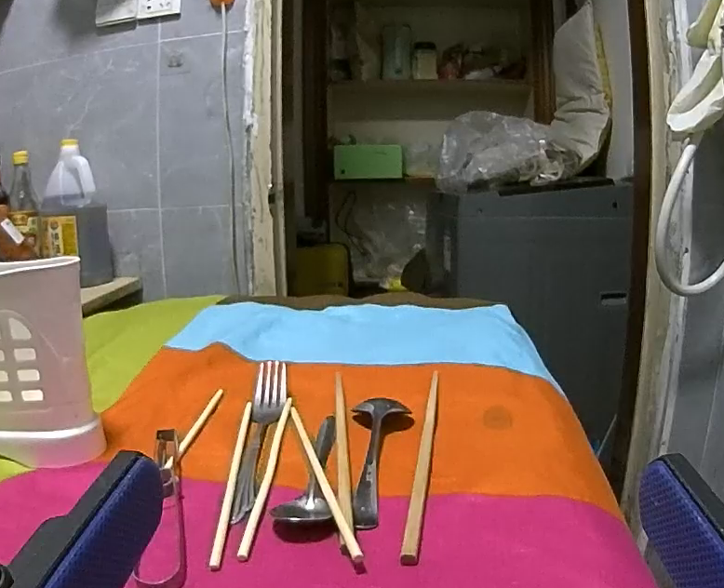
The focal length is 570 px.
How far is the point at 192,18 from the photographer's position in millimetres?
880

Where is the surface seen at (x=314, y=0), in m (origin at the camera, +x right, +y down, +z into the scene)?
(-0.199, -1.139, 2.019)

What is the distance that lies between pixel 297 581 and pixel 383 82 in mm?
2084

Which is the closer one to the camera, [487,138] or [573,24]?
[487,138]

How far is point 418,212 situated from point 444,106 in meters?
0.437

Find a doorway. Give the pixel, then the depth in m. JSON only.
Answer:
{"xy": [449, 38], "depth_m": 2.079}

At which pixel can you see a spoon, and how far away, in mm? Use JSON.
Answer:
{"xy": [307, 497], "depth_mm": 298}

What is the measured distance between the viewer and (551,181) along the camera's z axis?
1327mm

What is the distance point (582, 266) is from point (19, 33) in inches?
53.00

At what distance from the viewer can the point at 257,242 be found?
0.960m

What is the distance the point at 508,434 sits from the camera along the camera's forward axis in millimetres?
361

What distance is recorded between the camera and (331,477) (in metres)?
0.318

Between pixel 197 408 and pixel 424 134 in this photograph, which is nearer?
pixel 197 408

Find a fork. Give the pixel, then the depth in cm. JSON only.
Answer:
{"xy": [263, 415], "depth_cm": 40.3}

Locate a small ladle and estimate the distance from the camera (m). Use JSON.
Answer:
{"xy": [376, 448], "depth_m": 0.341}

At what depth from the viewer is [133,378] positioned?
1.519 feet

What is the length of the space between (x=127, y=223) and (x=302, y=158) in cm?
120.8

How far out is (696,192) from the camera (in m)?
0.866

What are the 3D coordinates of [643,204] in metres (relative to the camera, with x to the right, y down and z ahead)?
(0.527, -0.169, 0.976)

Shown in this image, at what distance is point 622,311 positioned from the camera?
131.6 cm

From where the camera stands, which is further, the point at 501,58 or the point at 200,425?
the point at 501,58
